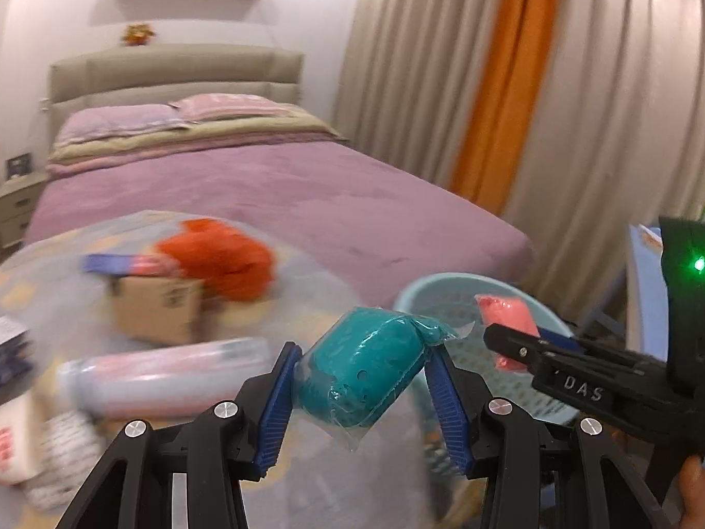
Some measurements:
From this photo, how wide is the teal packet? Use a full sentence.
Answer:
The teal packet is roughly 3.5 centimetres across.
